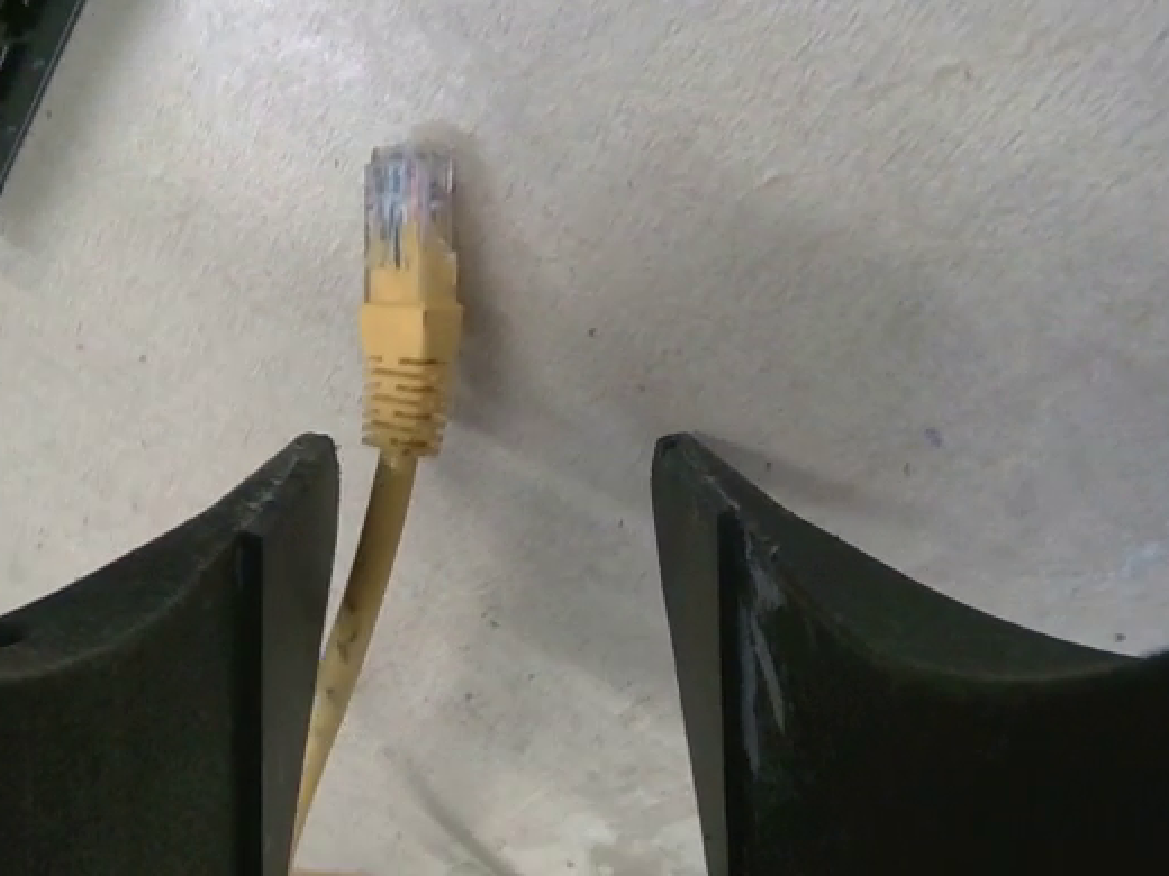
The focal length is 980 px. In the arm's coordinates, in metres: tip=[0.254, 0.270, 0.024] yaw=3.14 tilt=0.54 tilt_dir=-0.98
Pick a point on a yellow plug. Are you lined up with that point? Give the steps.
Yellow plug: pixel (412, 308)
Spot straight below the gripper: (530, 467)
Error right in the image ≈ -0.012 m
Error up in the image ≈ 0.033 m
Image right, in the arm's axes = (cos(yaw), sin(yaw)) = (cos(3.14), sin(3.14)) = (-1.000, 0.002)
Image up, in the arm's axes = (-sin(yaw), cos(yaw)) = (-0.002, -1.000)
Move = error right × image right + error up × image up = -0.012 × (-1.000, 0.002) + 0.033 × (-0.002, -1.000) = (0.012, -0.033) m
New position = tip + move = (0.254, 0.270) + (0.012, -0.033) = (0.266, 0.237) m
Distance to move = √(0.012² + (-0.033)²) = 0.035 m
Lined up (within 0.02 m)? 0.035 ≥ 0.02, so no
